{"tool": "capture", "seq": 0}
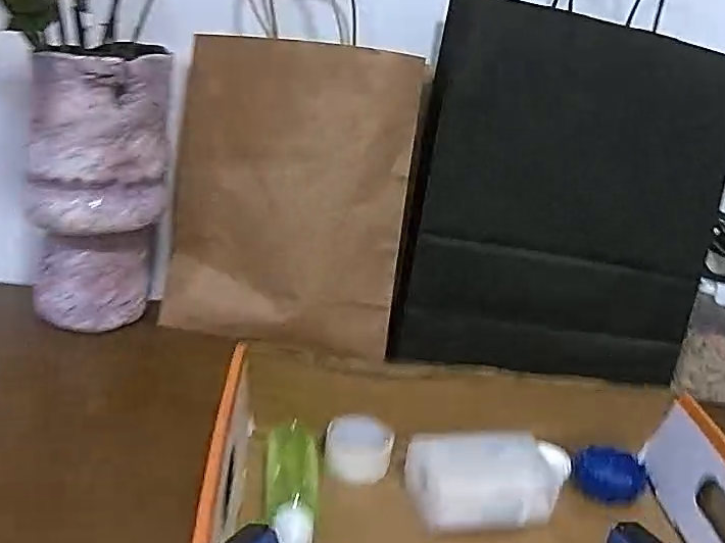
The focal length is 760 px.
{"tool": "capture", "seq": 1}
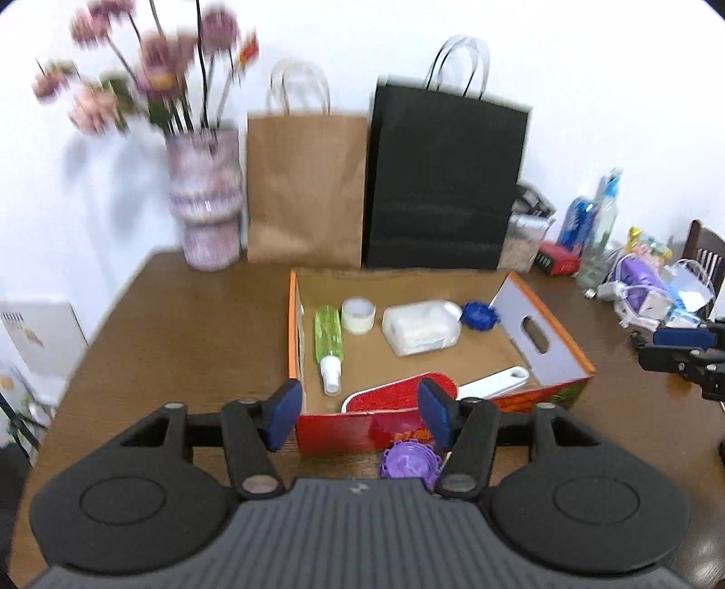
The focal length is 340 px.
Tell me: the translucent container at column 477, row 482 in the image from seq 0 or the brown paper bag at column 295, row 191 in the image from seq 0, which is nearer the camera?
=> Closer: the translucent container
